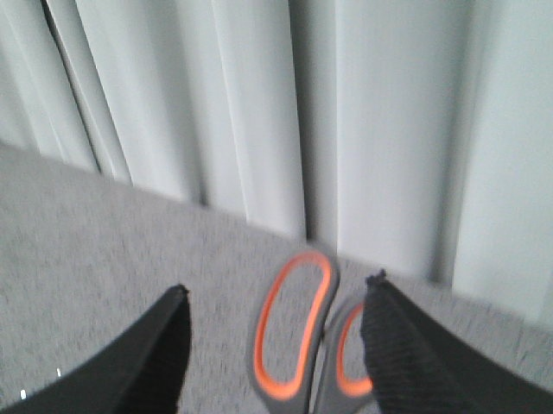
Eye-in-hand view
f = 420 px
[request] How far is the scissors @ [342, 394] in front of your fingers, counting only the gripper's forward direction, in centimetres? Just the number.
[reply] 5.2
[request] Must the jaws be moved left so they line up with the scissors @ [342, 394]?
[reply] No
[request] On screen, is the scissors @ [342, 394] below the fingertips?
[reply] Yes
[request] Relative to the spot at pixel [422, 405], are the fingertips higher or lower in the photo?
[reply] Higher
